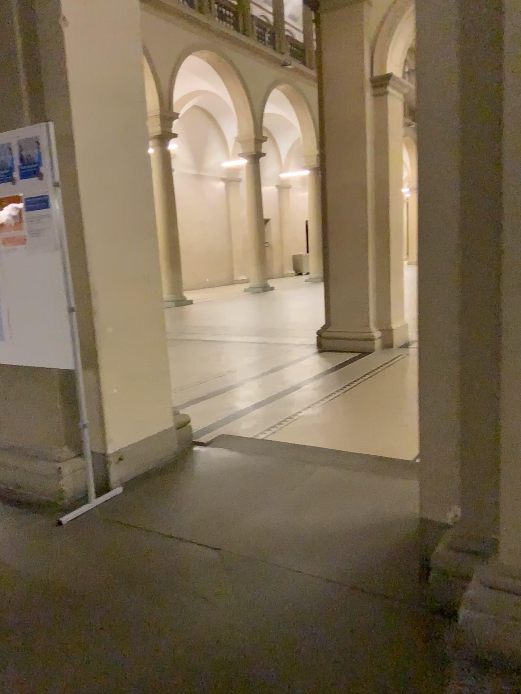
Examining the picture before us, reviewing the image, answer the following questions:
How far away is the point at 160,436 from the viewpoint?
3.51 m

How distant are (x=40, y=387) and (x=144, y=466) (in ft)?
2.44

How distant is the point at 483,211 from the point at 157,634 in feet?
5.80

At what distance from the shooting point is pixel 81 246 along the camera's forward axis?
293cm

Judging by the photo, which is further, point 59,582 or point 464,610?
point 59,582

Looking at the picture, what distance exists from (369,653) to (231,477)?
158 cm

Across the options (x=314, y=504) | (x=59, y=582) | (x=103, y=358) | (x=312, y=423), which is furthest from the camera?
(x=312, y=423)

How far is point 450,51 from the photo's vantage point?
194 cm

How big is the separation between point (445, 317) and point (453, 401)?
306 mm

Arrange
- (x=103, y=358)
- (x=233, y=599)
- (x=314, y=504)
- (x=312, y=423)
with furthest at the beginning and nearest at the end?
(x=312, y=423)
(x=103, y=358)
(x=314, y=504)
(x=233, y=599)

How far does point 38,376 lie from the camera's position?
3.26m

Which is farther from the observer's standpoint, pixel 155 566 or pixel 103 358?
pixel 103 358

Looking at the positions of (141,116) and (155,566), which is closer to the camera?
(155,566)

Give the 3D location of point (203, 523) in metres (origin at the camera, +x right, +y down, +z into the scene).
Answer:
(-0.27, 0.88, 2.76)

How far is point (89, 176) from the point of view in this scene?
9.88 feet

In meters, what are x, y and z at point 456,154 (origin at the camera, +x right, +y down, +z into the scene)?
(0.67, -0.63, 1.96)

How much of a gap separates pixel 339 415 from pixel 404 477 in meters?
1.17

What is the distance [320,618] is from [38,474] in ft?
6.24

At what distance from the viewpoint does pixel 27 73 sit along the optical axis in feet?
9.70

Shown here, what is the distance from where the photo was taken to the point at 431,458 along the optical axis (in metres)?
2.23

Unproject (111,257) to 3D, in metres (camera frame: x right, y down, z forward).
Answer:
(-0.81, -0.45, 3.14)

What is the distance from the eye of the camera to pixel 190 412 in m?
4.43

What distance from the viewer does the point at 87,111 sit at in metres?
2.99
